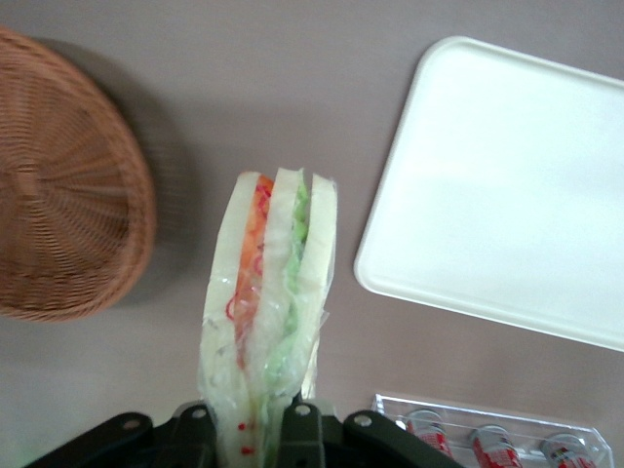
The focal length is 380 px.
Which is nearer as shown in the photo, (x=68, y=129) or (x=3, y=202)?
(x=68, y=129)

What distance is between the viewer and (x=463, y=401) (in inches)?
19.60

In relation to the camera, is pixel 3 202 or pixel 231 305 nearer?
pixel 231 305

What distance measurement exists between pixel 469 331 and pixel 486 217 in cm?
14.5

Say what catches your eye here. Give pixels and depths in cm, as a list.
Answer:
- reddish-brown wicker basket (58, 224): 40.9 cm
- sandwich (270, 293): 13.5 cm
- cream tray (506, 194): 39.1 cm

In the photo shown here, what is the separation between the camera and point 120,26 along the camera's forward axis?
0.347 metres

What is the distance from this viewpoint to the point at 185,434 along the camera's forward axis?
0.102 metres

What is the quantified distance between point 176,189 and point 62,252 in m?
0.150

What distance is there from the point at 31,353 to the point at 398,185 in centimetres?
51.7

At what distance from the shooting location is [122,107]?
375 millimetres

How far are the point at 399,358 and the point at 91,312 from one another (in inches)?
14.15

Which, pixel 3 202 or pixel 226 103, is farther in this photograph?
pixel 3 202

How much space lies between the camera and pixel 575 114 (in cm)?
35.9

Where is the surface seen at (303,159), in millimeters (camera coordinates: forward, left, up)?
(387, 11, 81)

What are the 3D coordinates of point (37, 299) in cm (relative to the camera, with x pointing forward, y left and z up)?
(41.5, 30.6, -6.7)

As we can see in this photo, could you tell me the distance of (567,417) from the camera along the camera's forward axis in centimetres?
50.1

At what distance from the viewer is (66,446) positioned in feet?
0.312

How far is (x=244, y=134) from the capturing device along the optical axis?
38.0 cm
